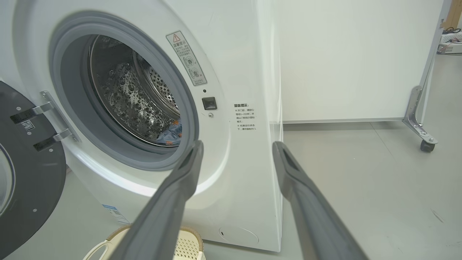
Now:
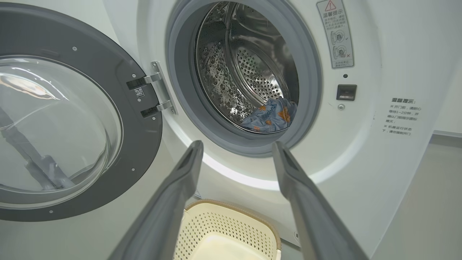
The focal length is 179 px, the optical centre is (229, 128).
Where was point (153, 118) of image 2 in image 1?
[51, 150]
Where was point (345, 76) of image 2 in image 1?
[204, 90]
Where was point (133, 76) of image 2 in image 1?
[18, 108]
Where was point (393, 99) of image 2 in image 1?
[235, 105]
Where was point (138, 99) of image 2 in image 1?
[28, 133]
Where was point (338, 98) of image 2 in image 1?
[205, 108]
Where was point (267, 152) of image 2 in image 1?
[174, 163]
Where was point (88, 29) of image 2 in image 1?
out of view
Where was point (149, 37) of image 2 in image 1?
[33, 67]
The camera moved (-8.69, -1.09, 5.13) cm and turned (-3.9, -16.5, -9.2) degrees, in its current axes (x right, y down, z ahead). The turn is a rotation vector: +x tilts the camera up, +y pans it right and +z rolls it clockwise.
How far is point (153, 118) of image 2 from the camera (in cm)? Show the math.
In image 1: (51, 150)
Lens distortion: too large to triangulate
Depth ≈ 41.2 cm
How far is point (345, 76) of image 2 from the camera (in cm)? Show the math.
In image 1: (204, 90)
Lens distortion: small
Corrected for the turn = (204, 90) rotated by (3.9, 16.5, 9.2) degrees = (263, 77)
Shift in x = 263 - 345 = -82 px
Pixels from centre = 263 - 229 = 34 px
Depth = (focal length × move right - pixels from centre × move ahead) / shift = (179 × (-8.69) - 34 × 5.13) / (-82) = (-1555.51 - 174.42) / (-82) = -1729.93 / (-82) = 21.1 cm
